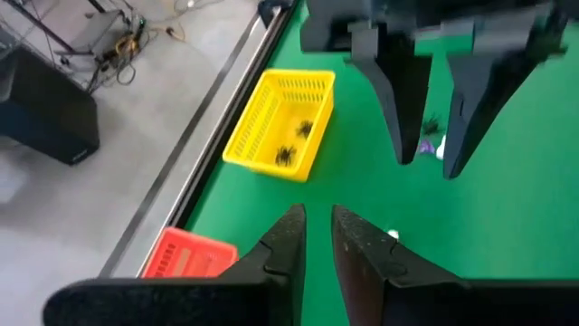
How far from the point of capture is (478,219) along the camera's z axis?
11.73 inches

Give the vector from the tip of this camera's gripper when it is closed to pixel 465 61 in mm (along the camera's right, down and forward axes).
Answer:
(70, -67, 25)

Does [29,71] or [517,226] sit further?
[29,71]

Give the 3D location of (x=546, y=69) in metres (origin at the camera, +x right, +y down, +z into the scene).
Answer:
(0.304, -0.115, 0.345)

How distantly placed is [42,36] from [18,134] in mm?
1583

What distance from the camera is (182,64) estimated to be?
7.251ft

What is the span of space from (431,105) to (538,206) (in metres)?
0.161

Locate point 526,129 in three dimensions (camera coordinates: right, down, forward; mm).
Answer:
(261, -40, 321)

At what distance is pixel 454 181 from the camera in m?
0.323

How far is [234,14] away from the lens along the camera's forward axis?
2.271 m

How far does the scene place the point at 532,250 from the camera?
27.1 centimetres

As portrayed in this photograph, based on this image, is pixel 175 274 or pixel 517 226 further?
pixel 175 274

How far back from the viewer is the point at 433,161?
0.341 metres

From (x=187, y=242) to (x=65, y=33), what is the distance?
360.1 cm

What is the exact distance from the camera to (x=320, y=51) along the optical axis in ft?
0.649

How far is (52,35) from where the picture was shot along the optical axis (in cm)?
255.8

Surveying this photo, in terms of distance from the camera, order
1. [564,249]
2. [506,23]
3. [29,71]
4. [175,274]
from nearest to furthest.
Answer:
[506,23]
[564,249]
[175,274]
[29,71]

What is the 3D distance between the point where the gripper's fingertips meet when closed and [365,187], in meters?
0.258

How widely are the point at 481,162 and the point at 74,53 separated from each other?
3.386 m

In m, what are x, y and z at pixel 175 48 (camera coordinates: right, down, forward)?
(-0.935, -0.944, 2.348)

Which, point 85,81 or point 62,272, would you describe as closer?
point 62,272

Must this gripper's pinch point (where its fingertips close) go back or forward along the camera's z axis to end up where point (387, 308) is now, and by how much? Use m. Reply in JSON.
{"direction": "back", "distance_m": 0.051}

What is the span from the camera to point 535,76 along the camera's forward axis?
0.346 metres

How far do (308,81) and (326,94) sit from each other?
50mm

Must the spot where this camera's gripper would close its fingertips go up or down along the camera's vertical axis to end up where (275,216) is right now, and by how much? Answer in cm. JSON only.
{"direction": "down", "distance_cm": 4.7}

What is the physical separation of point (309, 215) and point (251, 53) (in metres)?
1.814

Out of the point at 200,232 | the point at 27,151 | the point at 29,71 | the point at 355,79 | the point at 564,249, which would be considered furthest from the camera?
the point at 27,151
